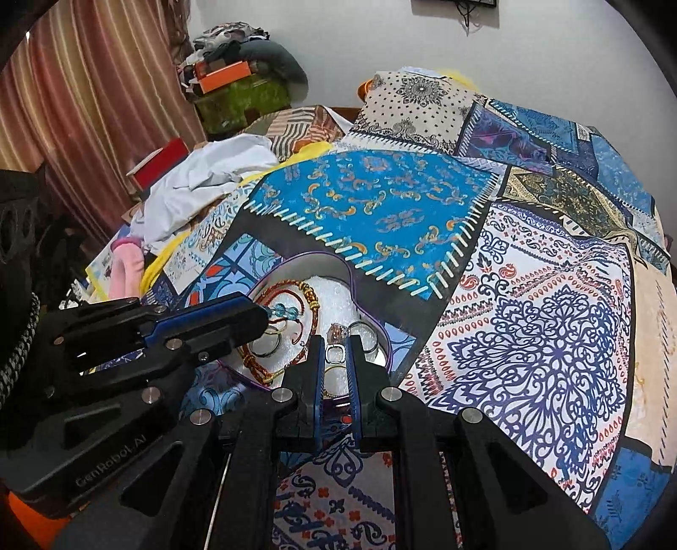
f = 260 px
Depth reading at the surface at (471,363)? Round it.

13cm

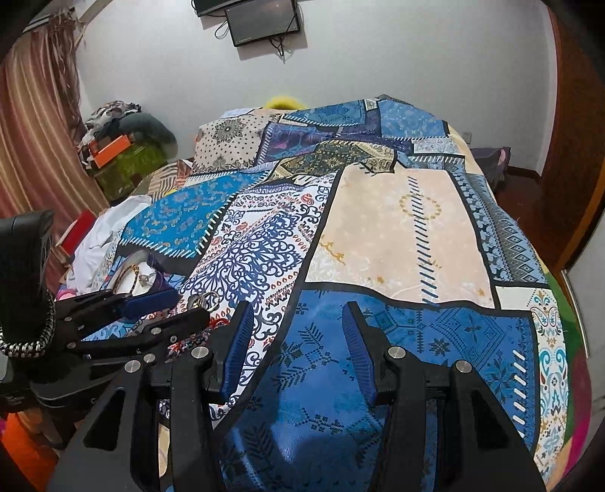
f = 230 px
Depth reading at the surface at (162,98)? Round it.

123cm

